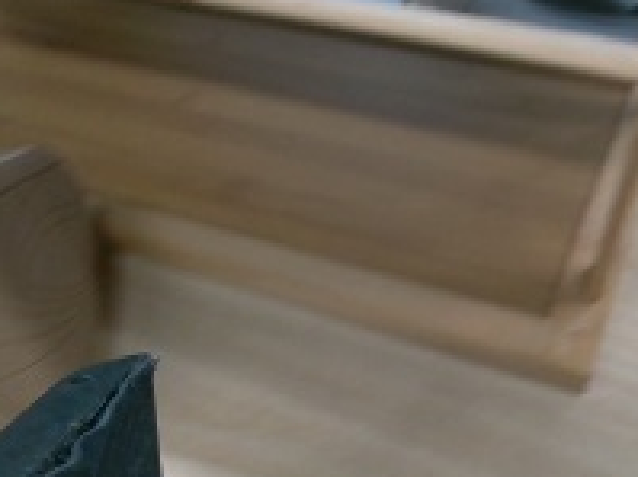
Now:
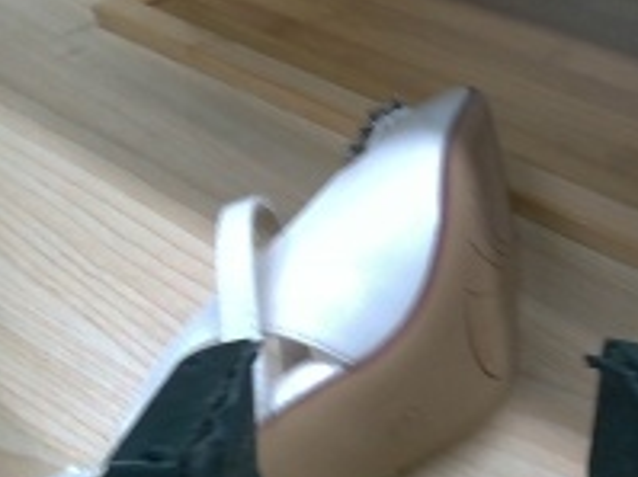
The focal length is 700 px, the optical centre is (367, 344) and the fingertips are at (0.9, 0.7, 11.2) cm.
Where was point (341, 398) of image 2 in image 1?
out of view
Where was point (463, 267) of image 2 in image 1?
out of view
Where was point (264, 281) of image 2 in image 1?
out of view
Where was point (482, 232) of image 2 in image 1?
out of view
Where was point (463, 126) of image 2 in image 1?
out of view
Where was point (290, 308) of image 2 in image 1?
out of view
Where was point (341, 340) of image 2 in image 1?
out of view
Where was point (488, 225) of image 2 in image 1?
[8, 279]
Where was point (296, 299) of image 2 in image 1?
out of view
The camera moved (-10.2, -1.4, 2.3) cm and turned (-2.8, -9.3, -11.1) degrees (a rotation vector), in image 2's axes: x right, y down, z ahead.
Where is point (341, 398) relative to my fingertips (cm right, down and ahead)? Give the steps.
Match in image 1: out of view, so can't triangulate
Estimated depth ≈ 17.2 cm
Right of the camera = (x - centre x) * depth / focal length = (341 - 367) * 17.2 / 700 = -0.6 cm
Down from the camera = (y - centre y) * depth / focal length = (398 - 344) * 17.2 / 700 = 1.3 cm
Offset = (right, down, depth) - fingertips = (-0.6, 1.3, 17.2) - (0.9, 0.7, 11.2) = (-1.5, 0.6, 6.0) cm
Would closing now pinch that exact spot? no
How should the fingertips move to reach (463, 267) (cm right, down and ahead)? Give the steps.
Match in image 1: out of view, so can't triangulate
Estimated depth ≈ 18.2 cm
Right of the camera = (x - centre x) * depth / focal length = (463 - 367) * 18.2 / 700 = 2.5 cm
Down from the camera = (y - centre y) * depth / focal length = (267 - 344) * 18.2 / 700 = -2.0 cm
Offset = (right, down, depth) - fingertips = (2.5, -2.0, 18.2) - (0.9, 0.7, 11.2) = (1.6, -2.7, 7.0) cm
Would closing now pinch that exact spot? no
